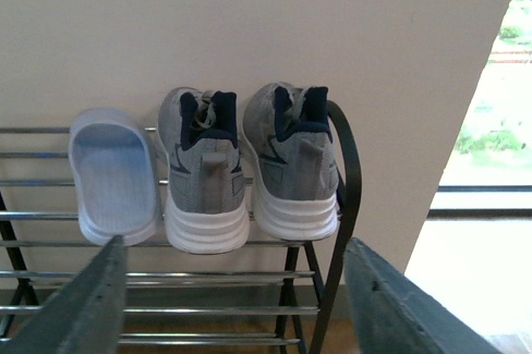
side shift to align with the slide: left 0.11 m
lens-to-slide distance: 0.49 m
